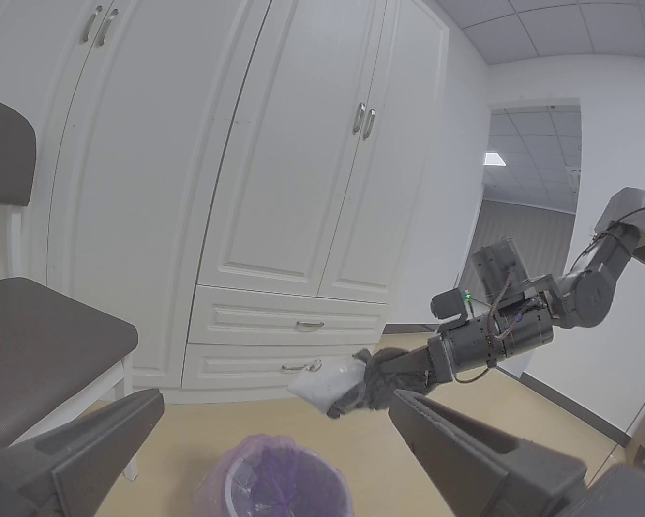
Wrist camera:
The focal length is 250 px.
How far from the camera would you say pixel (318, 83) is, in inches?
26.2
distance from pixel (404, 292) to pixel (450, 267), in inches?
26.2
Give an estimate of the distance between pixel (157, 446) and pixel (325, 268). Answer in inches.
29.4
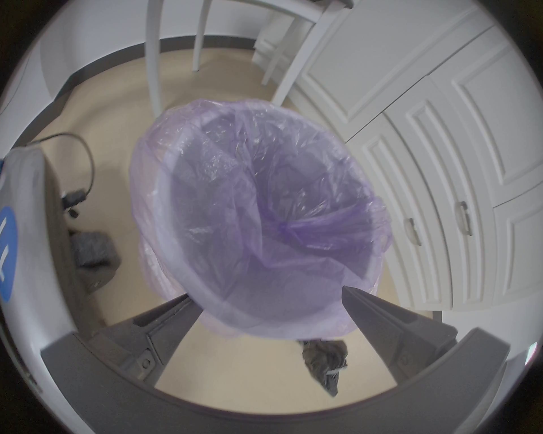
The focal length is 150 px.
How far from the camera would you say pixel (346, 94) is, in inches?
15.0
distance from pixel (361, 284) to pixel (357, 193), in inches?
4.1
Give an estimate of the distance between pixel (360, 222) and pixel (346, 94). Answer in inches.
20.0
